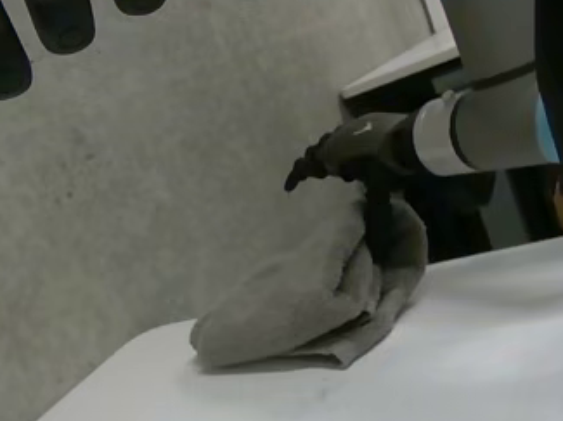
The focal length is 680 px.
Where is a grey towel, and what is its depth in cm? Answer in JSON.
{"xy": [319, 300], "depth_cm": 58.6}
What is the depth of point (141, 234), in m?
0.990
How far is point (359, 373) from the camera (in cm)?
55.4
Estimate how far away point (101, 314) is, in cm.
89.2
